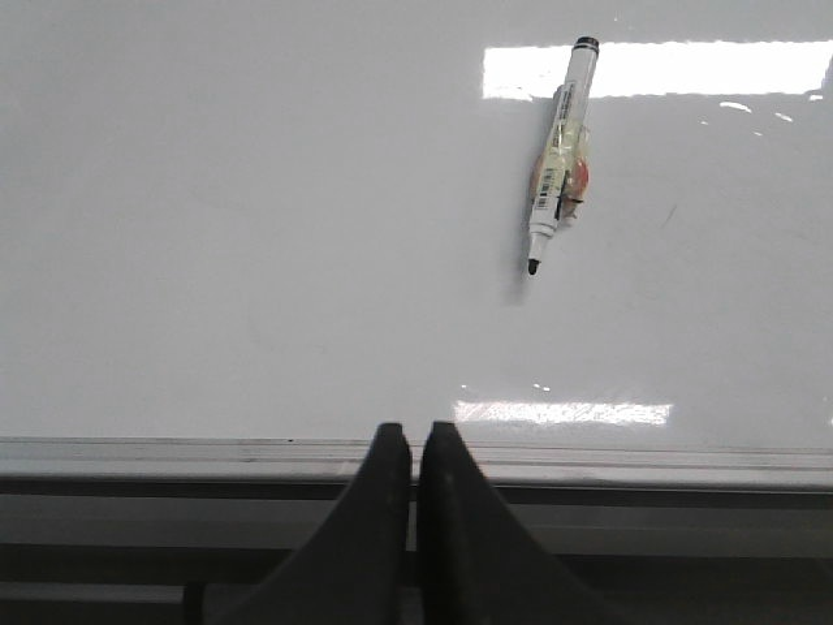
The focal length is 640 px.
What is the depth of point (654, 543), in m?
0.351
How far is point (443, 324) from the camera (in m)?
0.338
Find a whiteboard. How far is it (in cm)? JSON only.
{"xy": [264, 198], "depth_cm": 35.7}
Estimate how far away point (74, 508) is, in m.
0.330
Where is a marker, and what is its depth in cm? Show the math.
Location: (565, 139)
Endpoints: (548, 240), (589, 37)
Apparent size = √((589 - 548)² + (240 - 37)²) = 207 px
Real size ≈ 11.6 cm
Depth = focal length · real size / apparent size = 640 · 11.6 / 207 = 35.9 cm
